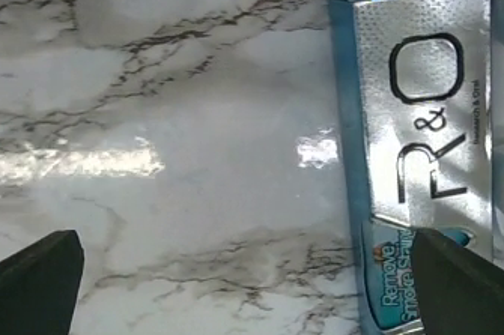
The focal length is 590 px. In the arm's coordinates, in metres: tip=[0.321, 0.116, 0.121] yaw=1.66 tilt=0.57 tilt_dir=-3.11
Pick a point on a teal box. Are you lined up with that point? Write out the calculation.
Teal box: at (414, 164)
Spot straight below the gripper: (243, 138)
Offset right in the picture ≈ 0.061 m
Offset up in the picture ≈ 0.000 m
Picture right, in the arm's axes = (cos(yaw), sin(yaw)) = (cos(1.66), sin(1.66)) = (-0.089, 0.996)
Picture up, in the arm's axes = (-sin(yaw), cos(yaw)) = (-0.996, -0.089)
Move = offset right × picture right + offset up × picture up = 0.061 × (-0.089, 0.996) + 0.000 × (-0.996, -0.089) = (-0.005, 0.061) m
New position = tip + move = (0.321, 0.116) + (-0.005, 0.061) = (0.316, 0.177) m
Length of the move = √((-0.005)² + 0.061²) = 0.061 m
Lined up (within 0.02 m)? 0.061 ≥ 0.02, so no
